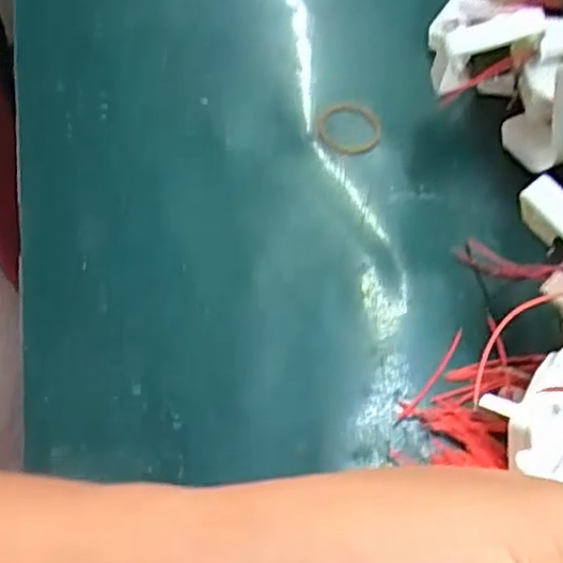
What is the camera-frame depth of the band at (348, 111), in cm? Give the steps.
Opposite edges: (314, 129), (382, 129)
Physical size across the line of sight ≈ 3.4 cm
Apparent size = 382 - 314 = 68 px
Focal length ≈ 740 px
Depth = focal length × physical size / apparent size = 740 × 3.4 / 68 = 37.0 cm
